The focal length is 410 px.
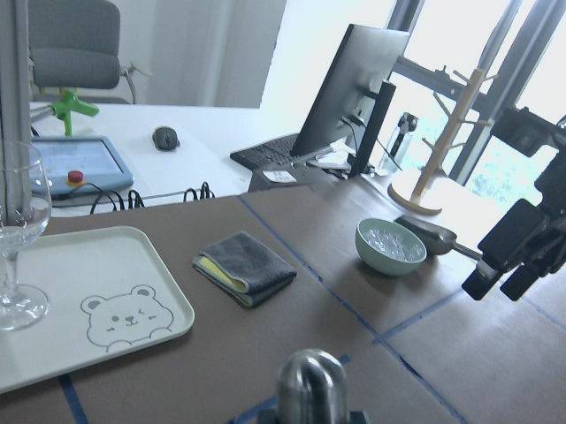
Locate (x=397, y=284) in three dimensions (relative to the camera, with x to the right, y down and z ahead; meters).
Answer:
(0.206, 0.128, 0.744)

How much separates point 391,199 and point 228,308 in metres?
0.639

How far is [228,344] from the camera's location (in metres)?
0.524

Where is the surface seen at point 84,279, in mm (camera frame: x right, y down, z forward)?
(-261, 86, 540)

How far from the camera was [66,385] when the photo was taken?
0.419m

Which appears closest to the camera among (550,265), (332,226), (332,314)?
(550,265)

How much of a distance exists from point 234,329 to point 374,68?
0.857 meters

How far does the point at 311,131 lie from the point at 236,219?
0.345 m

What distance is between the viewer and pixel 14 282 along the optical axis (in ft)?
1.502

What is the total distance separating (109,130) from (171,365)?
0.870m

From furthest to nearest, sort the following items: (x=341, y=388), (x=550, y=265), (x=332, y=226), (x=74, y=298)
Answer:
(x=332, y=226)
(x=74, y=298)
(x=550, y=265)
(x=341, y=388)

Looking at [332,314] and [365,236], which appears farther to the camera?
[365,236]

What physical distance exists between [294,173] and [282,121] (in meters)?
0.602

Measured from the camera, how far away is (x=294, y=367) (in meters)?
0.149

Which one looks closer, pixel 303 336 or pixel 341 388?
pixel 341 388

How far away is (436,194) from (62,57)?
1.842 meters

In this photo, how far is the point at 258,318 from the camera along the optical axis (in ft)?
1.890

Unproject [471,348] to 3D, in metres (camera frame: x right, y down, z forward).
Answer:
(0.299, 0.213, 0.653)

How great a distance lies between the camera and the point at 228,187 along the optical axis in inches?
42.27

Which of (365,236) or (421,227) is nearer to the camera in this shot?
(365,236)

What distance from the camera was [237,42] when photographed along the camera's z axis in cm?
243.5

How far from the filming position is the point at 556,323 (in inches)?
31.03

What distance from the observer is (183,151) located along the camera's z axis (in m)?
1.180
